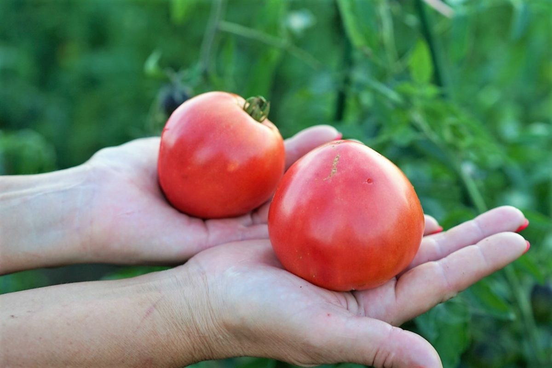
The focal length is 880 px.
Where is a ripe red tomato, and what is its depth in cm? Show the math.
Position in the image: (345, 217)
Endpoints: (273, 200), (422, 236)
Apparent span = √((422 − 273)² + (236 − 200)²) = 153 px
True span ≈ 8.7 cm
Distance from the camera = focal length × true span / apparent span = 880 × 8.7 / 153 = 50.0 cm
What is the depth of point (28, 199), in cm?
59.3
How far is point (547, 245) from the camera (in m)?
0.656
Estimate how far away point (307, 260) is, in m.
0.504
